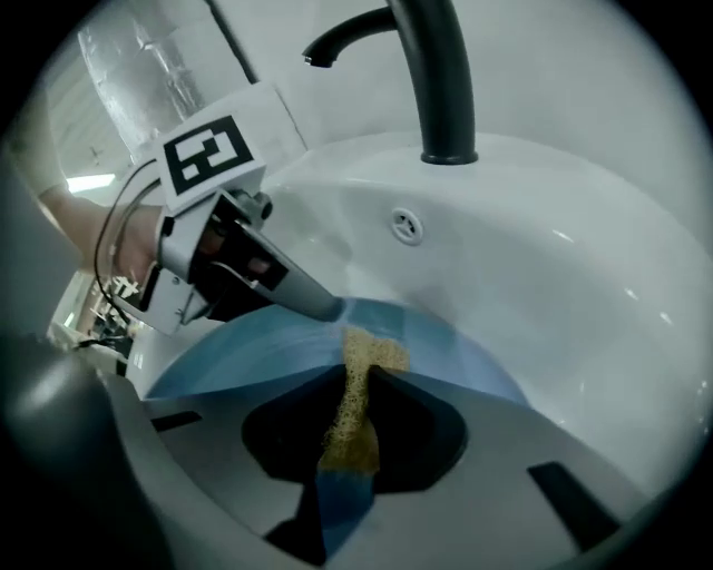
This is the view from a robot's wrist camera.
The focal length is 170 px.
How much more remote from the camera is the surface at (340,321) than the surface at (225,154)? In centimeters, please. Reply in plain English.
The depth of the surface at (340,321) exceeds that of the surface at (225,154) by 7.1 cm.

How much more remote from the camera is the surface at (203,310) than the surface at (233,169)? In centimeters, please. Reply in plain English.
The depth of the surface at (203,310) exceeds that of the surface at (233,169) by 2.3 cm.

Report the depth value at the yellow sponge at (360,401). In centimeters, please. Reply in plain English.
In camera coordinates, the yellow sponge at (360,401) has a depth of 9.6 cm.

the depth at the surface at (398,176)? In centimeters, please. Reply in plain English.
The surface at (398,176) sits 11.4 cm from the camera.

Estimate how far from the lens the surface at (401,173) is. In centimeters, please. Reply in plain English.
The photo places the surface at (401,173) at a depth of 11.5 cm.

